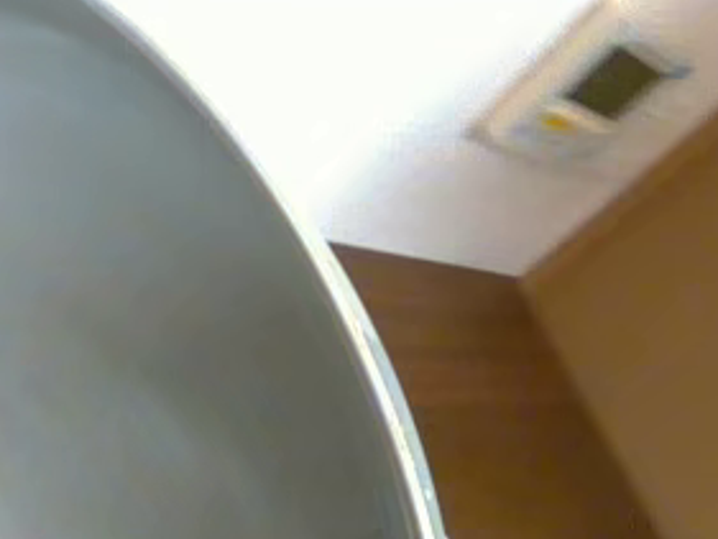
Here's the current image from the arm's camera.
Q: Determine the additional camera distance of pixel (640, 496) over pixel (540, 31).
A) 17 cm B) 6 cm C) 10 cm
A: A
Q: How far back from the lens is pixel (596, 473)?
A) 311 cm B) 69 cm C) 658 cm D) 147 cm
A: B
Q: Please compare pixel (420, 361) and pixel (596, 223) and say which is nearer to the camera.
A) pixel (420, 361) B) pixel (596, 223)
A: A
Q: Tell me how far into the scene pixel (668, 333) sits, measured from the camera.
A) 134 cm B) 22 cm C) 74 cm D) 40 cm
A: C
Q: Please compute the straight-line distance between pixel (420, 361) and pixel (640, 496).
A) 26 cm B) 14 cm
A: A
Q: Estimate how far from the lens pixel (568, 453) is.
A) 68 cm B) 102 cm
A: A
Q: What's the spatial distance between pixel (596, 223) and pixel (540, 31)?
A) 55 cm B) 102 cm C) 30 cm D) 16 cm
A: C
